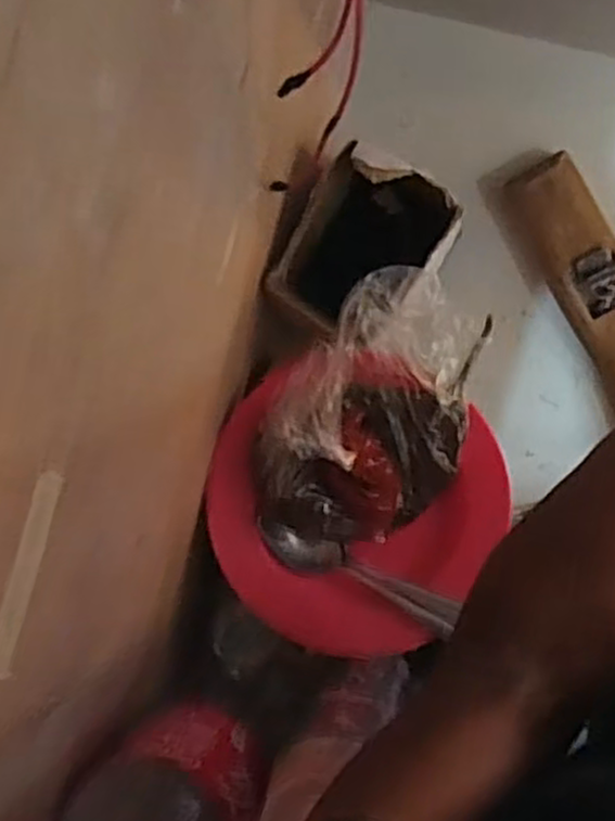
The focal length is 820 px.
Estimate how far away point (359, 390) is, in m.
0.552
